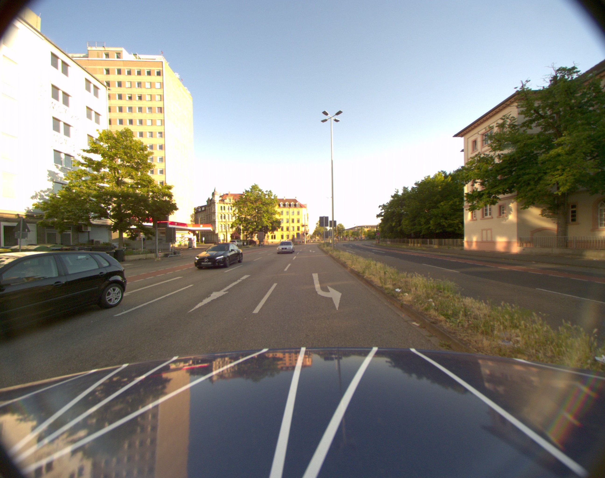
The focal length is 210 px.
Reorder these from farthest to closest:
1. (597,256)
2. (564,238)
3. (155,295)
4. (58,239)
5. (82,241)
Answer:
(82,241) → (58,239) → (564,238) → (597,256) → (155,295)

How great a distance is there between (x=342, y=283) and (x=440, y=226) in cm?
3007

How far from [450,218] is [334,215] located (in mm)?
16837

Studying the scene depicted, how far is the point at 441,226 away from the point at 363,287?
27.6 meters

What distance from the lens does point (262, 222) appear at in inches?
2180

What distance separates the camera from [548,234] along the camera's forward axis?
56.7 ft

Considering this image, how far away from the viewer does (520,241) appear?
56.9ft

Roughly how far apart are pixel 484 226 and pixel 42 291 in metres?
27.9

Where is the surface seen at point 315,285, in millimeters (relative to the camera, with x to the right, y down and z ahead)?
(421, 1573, 7595)

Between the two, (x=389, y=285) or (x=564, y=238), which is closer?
(x=389, y=285)

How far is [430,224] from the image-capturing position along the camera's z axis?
30261mm

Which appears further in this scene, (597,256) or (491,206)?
(491,206)

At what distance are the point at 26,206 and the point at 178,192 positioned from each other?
126ft

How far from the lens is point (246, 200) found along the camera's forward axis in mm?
55458

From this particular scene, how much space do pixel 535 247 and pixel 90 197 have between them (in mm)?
34161

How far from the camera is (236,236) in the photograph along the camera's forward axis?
53.9 metres

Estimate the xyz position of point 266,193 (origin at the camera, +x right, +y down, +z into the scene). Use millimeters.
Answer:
(-9819, -12683, 56538)

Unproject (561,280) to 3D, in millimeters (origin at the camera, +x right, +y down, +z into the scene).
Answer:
(9562, 1464, 7883)

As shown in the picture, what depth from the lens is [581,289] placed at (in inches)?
258

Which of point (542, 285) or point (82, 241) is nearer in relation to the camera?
point (542, 285)

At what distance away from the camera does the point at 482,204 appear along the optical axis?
17013 mm

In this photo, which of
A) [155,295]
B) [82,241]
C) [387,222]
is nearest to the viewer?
[155,295]

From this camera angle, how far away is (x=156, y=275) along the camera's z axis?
11131 millimetres
